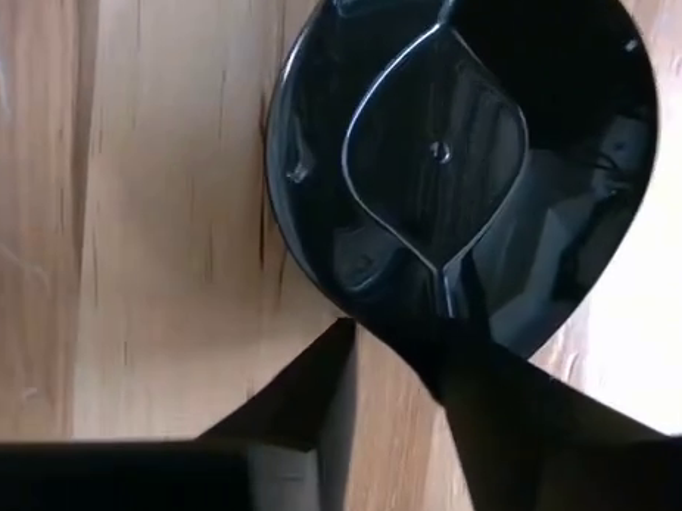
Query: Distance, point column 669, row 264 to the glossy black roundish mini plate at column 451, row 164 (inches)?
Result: approx. 4.0 in
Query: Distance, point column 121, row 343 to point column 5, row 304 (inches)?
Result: approx. 0.9 in
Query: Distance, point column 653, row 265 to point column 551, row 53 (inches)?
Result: approx. 3.5 in
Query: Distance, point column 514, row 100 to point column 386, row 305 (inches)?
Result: approx. 2.1 in
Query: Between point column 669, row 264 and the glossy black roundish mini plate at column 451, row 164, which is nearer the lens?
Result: the glossy black roundish mini plate at column 451, row 164
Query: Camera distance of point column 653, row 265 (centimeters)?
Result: approx. 15.1 cm
